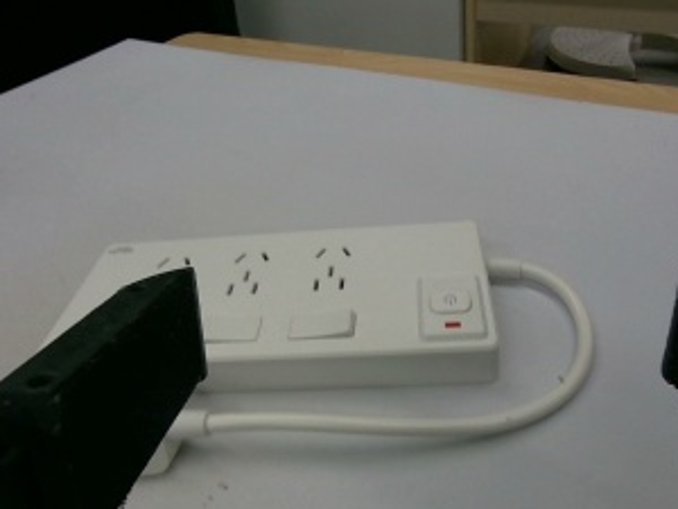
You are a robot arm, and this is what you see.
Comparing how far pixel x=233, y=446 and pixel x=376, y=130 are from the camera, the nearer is pixel x=233, y=446.
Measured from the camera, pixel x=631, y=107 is 39.7 cm away.
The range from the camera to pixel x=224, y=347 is 22.3 cm.
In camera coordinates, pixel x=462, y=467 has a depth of 18.7 cm.
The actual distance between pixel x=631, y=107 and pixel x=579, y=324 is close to 27.6 cm.
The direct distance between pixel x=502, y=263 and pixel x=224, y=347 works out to 14.3 cm.
